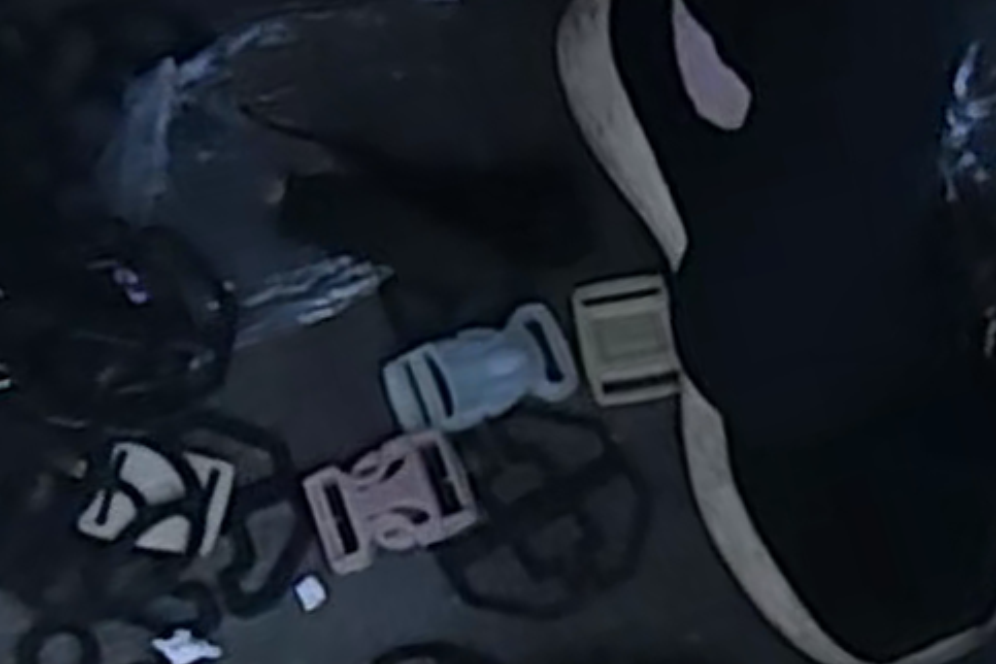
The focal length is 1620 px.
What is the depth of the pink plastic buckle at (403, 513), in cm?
48.3
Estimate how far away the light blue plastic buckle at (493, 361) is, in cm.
49.9
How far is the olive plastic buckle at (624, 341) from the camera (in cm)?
50.4
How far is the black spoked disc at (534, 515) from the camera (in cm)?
48.7
